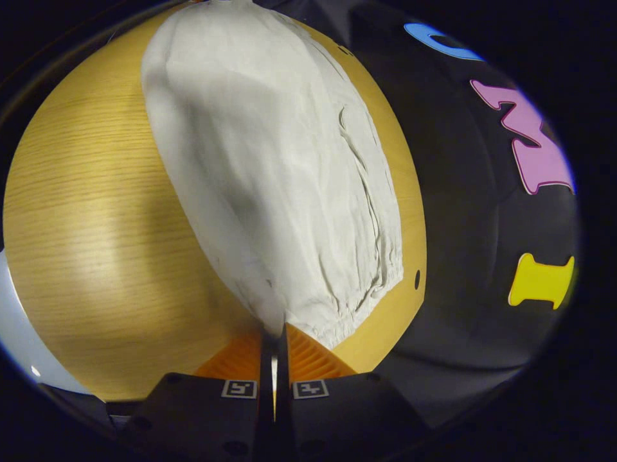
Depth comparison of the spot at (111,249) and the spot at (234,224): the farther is the spot at (234,224).
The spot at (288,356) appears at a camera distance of 3.4 in.
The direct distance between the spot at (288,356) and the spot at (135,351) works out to 3.8 in.
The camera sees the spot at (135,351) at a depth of 2.8 in.
